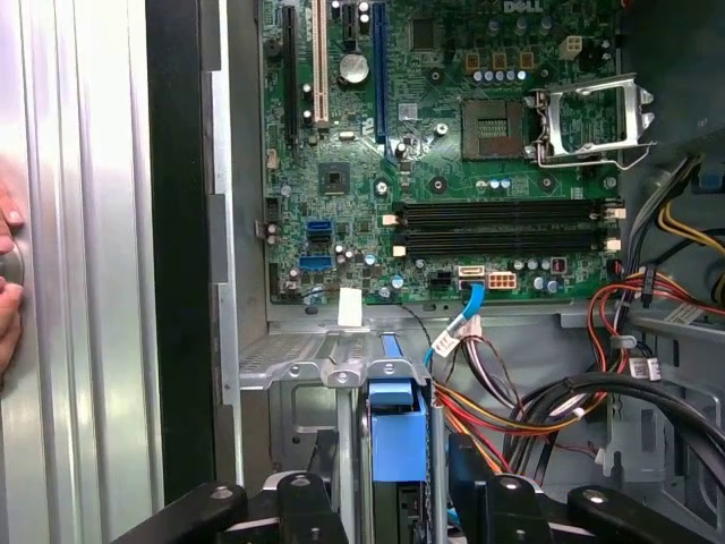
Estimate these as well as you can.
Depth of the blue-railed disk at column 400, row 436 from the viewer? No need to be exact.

17 cm

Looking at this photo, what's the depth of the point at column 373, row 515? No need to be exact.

18 cm

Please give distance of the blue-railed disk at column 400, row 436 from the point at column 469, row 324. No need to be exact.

15 cm

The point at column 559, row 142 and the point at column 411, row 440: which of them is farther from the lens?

The point at column 559, row 142

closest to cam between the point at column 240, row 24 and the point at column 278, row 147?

The point at column 240, row 24

